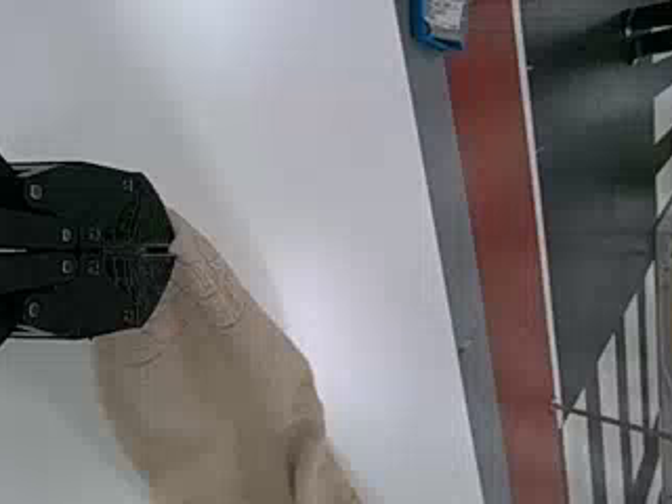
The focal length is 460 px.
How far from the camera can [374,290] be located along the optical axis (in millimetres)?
565

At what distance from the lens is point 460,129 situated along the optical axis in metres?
2.27

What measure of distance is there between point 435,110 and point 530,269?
1.42m

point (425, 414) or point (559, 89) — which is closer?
point (425, 414)

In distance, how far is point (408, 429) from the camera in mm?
629

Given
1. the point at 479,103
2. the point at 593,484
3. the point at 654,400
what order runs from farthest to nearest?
the point at 654,400, the point at 593,484, the point at 479,103

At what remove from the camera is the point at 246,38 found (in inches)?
16.70

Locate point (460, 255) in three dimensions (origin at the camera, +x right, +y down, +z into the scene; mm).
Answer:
(632, 15, 2321)

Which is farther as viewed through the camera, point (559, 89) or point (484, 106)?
point (559, 89)

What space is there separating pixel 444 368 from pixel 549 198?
9.419 feet

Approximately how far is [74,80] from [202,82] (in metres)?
0.10

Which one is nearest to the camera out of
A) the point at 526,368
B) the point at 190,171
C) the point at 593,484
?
the point at 190,171

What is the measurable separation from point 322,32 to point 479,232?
6.986ft

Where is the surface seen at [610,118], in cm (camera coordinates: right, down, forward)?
(249.3, -121.7, 415.8)

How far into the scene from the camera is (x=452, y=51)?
2.19 m

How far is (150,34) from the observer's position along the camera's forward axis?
36.4cm

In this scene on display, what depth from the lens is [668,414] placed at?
637.2 cm

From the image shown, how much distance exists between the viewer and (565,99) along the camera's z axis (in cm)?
334.0

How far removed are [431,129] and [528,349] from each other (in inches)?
67.60

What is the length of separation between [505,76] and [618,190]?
2.58m

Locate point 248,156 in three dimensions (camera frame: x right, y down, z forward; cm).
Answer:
(-8.3, -9.2, 43.3)

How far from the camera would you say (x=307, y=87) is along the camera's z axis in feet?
1.56

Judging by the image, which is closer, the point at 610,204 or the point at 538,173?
the point at 538,173
